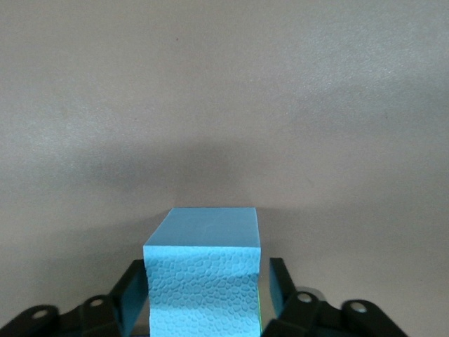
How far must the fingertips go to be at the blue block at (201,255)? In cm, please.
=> 3.7
